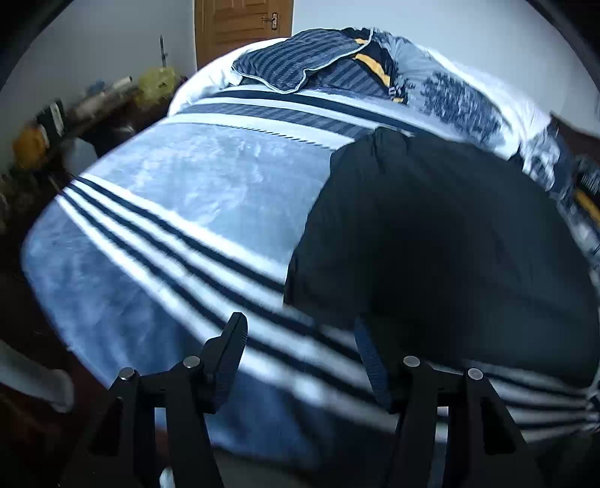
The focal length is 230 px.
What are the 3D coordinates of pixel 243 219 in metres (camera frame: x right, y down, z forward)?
(-0.058, -0.040, 0.234)

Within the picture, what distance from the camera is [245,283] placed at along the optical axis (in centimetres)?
19.1

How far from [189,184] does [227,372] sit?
265mm

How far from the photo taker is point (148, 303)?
0.548 feet

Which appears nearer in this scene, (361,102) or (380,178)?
(380,178)

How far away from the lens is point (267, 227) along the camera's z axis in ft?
0.752

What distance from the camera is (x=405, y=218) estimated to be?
0.513 ft

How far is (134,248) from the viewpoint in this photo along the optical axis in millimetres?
201

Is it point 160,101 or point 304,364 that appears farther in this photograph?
point 160,101

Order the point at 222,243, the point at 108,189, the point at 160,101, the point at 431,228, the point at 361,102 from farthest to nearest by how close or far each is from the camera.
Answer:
1. the point at 160,101
2. the point at 361,102
3. the point at 108,189
4. the point at 222,243
5. the point at 431,228

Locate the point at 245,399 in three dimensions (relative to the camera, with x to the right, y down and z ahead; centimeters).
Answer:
(-3.7, 9.7, 13.4)

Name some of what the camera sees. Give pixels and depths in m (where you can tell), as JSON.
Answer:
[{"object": "rumpled quilt", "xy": [461, 97], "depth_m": 0.500}, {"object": "cluttered side table", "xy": [93, 109]}, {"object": "dark garment", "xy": [431, 233], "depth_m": 0.149}, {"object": "wooden door", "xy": [239, 26]}]

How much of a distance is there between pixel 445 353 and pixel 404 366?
100 millimetres

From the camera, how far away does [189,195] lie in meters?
0.255

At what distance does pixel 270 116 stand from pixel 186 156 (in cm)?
22.2

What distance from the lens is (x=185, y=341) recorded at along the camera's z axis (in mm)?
154

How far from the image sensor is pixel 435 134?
1.608 ft

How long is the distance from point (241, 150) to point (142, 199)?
168 millimetres
